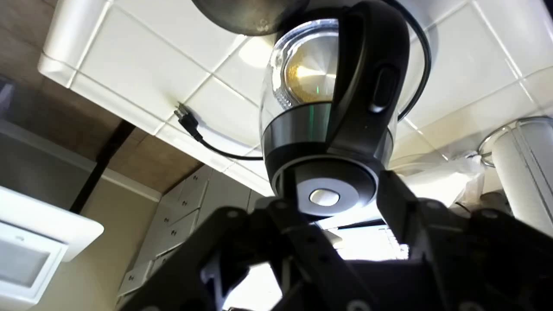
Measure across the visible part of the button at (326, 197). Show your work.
Physical size ≈ 2.7 cm
Endpoints: (310, 196), (338, 199)
Size in the image = √((338 − 310)² + (199 − 196)²) = 28 px
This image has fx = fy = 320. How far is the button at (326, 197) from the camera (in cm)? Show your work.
Depth = focal length × physical size / size in the image = 320 × 2.7 / 28 = 30.9 cm
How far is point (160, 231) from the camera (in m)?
2.174
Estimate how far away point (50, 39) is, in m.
0.461
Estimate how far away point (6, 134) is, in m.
2.106
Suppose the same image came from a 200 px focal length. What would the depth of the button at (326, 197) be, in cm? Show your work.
Depth = focal length × physical size / size in the image = 200 × 2.7 / 28 = 19.3 cm
